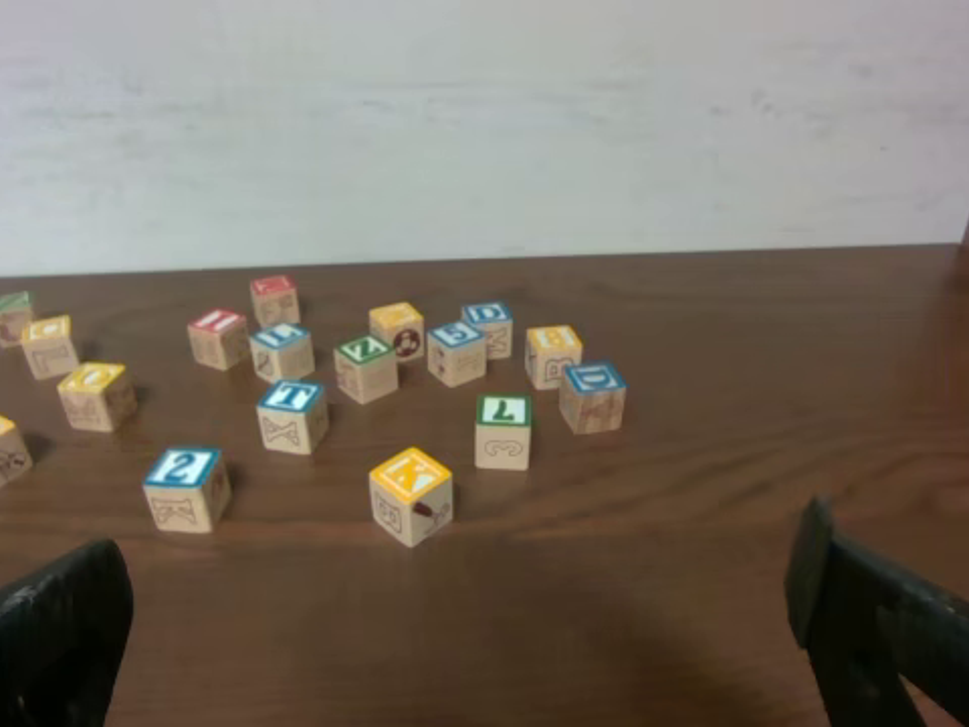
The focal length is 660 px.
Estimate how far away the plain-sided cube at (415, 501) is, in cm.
32.2
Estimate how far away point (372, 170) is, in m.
0.58
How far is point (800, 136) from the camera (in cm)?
58.8
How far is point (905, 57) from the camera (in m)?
0.56
